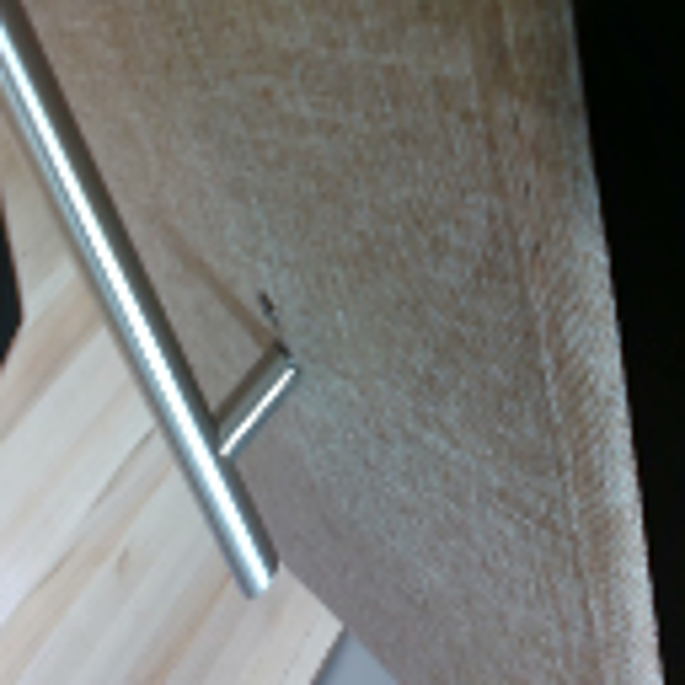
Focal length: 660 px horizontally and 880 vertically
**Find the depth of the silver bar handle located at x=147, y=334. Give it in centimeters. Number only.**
15.3

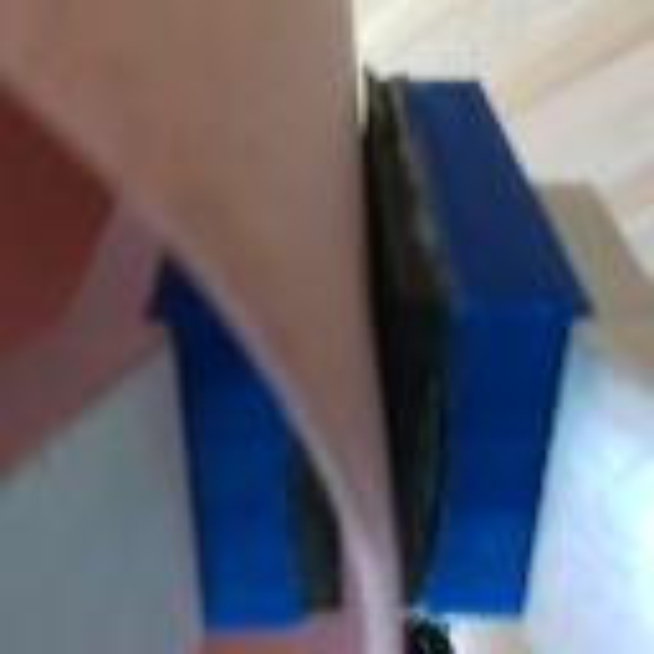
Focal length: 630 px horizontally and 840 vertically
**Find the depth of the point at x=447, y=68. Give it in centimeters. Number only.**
44.6

